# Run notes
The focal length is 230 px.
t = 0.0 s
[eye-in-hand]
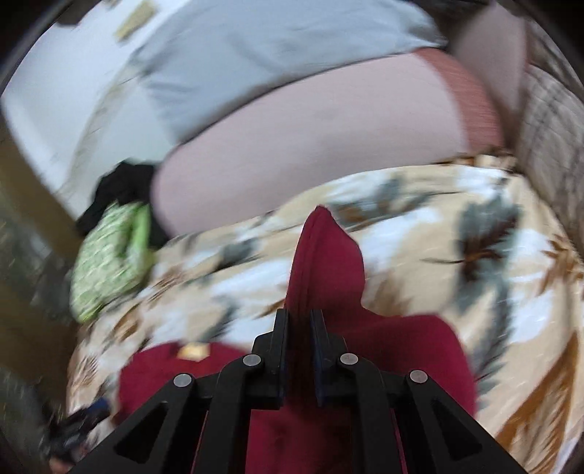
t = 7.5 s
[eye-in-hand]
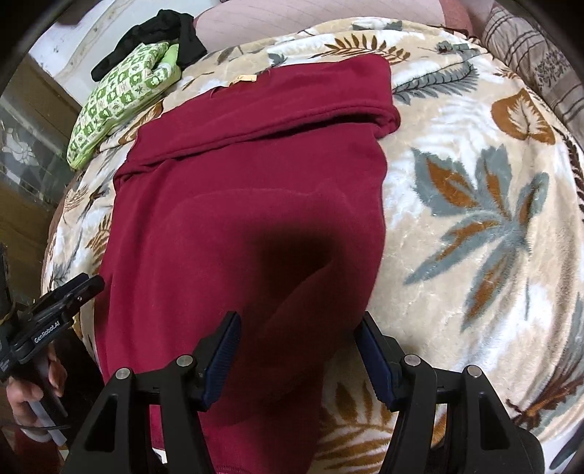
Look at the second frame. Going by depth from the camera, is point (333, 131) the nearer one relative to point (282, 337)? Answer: no
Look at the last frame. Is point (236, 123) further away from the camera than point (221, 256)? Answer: yes
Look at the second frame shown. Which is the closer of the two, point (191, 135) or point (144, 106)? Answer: point (191, 135)
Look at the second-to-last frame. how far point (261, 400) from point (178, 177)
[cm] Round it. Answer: about 48 centimeters
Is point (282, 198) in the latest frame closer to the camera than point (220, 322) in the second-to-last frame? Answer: yes
